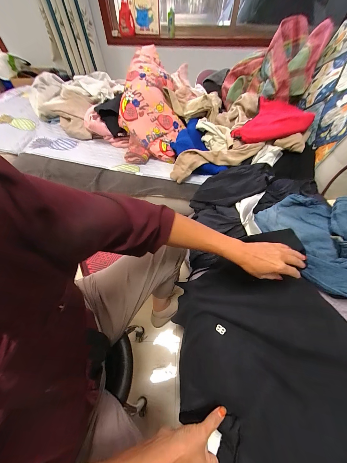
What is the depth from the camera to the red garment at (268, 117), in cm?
79.7
